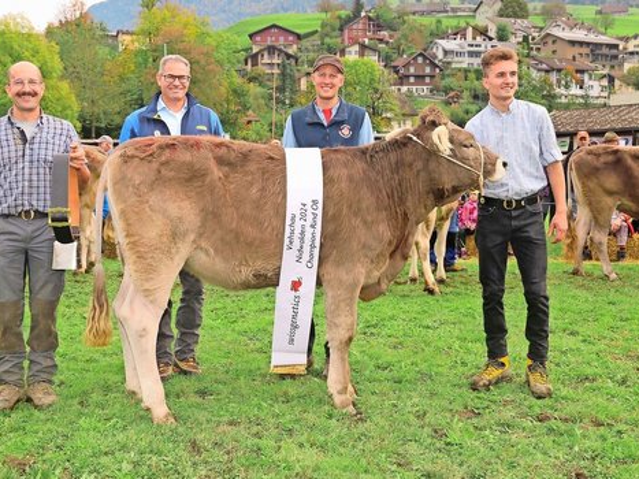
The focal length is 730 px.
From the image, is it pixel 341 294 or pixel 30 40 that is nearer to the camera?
pixel 341 294

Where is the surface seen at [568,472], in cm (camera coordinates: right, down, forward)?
(158, 148, 469)

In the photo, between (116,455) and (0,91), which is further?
(0,91)

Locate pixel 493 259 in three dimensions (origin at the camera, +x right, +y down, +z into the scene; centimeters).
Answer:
(149, 17, 635)

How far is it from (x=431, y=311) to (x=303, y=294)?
407 cm

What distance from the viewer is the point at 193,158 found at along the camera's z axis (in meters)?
5.49

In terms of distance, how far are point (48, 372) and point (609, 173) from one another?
9689mm

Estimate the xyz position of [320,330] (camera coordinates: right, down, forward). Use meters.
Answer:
(0.01, 1.05, 8.42)

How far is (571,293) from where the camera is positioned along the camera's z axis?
1095 centimetres

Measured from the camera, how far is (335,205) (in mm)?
5857

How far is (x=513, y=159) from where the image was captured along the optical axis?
6259 mm

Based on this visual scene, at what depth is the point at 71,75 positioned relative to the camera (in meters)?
67.7

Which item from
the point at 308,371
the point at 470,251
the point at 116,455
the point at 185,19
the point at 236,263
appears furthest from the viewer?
the point at 185,19

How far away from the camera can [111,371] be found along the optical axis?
678 centimetres

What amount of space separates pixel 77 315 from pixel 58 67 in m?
56.9

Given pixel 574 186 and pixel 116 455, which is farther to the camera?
pixel 574 186

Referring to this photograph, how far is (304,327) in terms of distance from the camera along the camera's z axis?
19.9ft

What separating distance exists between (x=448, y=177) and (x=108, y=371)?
3575mm

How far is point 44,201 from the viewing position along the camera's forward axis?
5.70m

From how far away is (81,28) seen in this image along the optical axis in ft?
241

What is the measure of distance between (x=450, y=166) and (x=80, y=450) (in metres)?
3.60

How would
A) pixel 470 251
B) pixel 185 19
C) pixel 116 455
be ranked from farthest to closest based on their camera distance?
pixel 185 19 > pixel 470 251 > pixel 116 455

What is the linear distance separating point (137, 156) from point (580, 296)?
756cm
